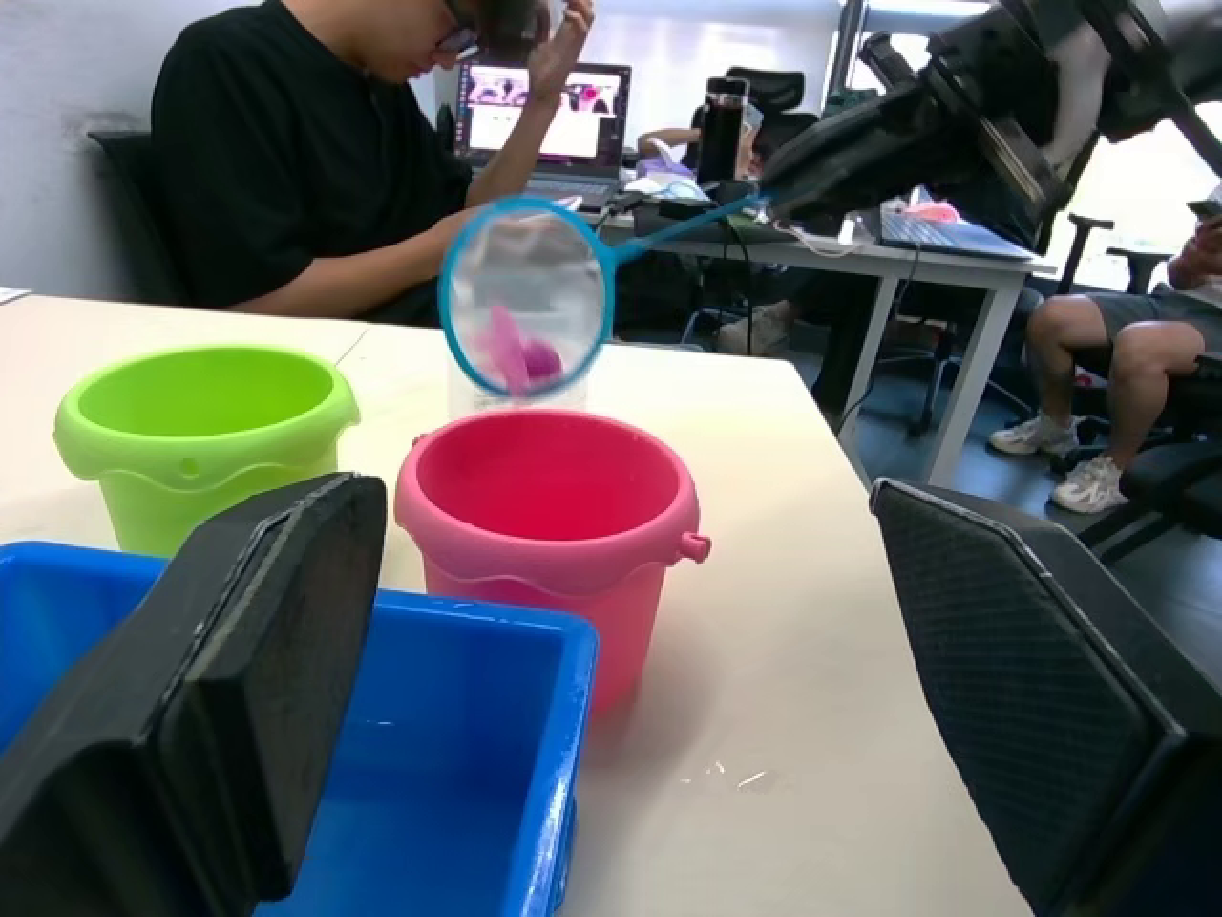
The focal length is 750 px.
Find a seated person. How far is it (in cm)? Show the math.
Position in the image: (316, 155)
Endpoints: (153, 163), (533, 163)
Apparent size = 533 - 153 = 380 px
Real size ≈ 46.7 cm
Depth = focal length · real size / apparent size = 750 · 46.7 / 380 = 92.2 cm
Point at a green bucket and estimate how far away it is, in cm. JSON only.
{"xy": [201, 440], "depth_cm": 30.4}
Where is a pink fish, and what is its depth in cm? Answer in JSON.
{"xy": [514, 354], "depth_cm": 32.7}
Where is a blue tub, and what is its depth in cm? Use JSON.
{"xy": [480, 746], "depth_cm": 25.0}
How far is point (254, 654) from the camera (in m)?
0.060
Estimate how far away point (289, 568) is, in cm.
6.8
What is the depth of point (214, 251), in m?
0.882
